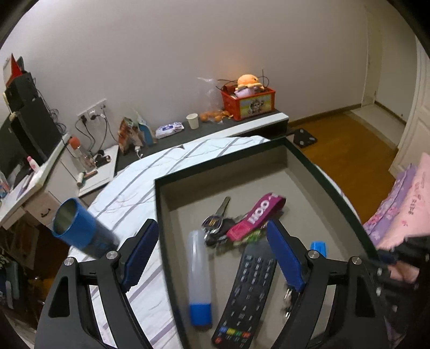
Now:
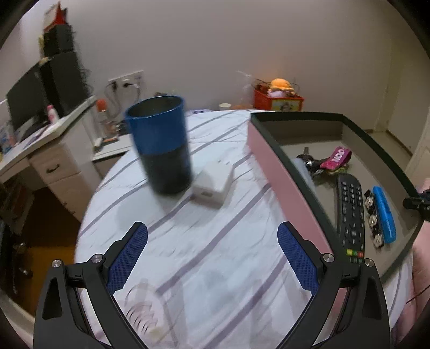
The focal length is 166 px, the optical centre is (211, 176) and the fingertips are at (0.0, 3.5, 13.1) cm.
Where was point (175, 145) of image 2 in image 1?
[89, 237]
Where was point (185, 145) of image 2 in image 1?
[98, 231]
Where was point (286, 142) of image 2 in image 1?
[203, 194]
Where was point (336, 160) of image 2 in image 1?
[253, 221]
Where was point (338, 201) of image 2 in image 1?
[236, 279]
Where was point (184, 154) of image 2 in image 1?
[99, 237]
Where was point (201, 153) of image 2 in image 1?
[126, 221]
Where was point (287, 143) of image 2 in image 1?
[204, 196]
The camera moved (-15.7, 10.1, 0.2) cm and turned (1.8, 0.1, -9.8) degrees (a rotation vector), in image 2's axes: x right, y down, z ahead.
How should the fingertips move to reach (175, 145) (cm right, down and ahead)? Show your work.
Match in image 1: (89, 237)
Lens distortion: too large to triangulate
Depth ≈ 16.6 cm
Right of the camera = (x − centre x) × depth / focal length = (175 − 211) × 16.6 / 166 = -3.6 cm
Down from the camera = (y − centre y) × depth / focal length = (145 − 176) × 16.6 / 166 = -3.1 cm
Offset = (right, down, depth) − fingertips = (-3.6, -3.1, 16.6) − (0.0, 3.5, 13.1) = (-3.6, -6.6, 3.5) cm
Would the fingertips close on that exact spot? no
